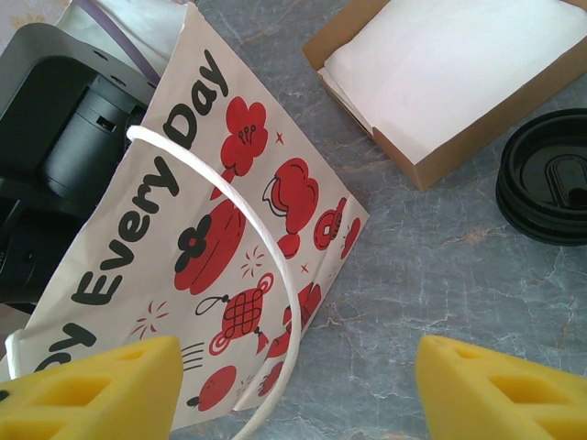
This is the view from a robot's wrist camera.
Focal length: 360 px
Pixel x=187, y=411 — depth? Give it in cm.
22.5 cm
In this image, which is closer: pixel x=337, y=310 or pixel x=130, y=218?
Pixel x=130, y=218
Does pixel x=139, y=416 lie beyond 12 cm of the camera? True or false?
False
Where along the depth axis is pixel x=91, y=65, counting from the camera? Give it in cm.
13.4 cm
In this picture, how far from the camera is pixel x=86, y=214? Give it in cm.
15.3 cm
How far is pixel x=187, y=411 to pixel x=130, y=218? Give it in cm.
14.4 cm
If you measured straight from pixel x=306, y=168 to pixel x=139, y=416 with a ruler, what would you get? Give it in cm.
19.4 cm
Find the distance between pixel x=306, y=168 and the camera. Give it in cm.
24.7 cm
